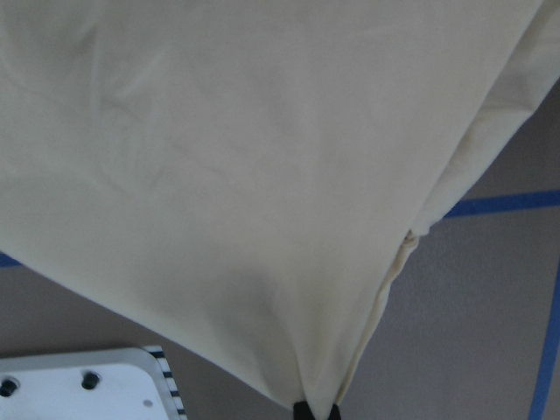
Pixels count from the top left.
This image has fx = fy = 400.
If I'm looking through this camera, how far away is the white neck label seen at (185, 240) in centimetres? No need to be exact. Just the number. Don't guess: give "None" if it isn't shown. None
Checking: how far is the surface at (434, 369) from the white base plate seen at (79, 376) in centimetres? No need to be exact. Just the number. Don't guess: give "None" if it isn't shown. 25
